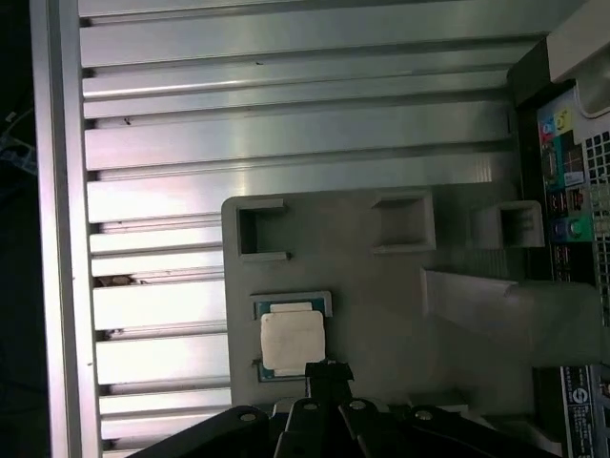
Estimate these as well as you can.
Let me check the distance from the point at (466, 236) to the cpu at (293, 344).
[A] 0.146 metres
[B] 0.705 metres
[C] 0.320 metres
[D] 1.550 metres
A
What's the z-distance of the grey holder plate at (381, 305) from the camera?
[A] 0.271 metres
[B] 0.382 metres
A
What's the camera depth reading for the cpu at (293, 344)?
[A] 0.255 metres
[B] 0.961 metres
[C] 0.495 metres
A
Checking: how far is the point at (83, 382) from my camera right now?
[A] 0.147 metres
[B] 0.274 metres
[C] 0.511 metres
B
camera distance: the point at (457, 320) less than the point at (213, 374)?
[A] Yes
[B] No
A
